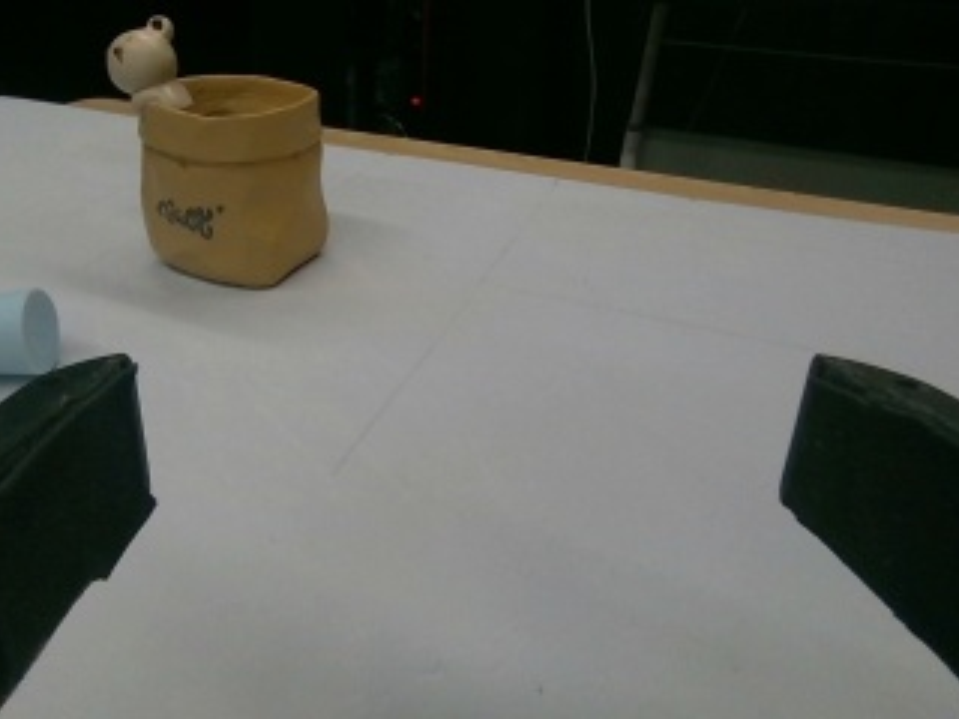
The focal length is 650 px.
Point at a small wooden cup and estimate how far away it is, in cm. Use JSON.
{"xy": [232, 151], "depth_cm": 25.7}
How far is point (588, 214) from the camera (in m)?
0.367
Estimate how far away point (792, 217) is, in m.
0.365
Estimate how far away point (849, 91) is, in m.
1.372
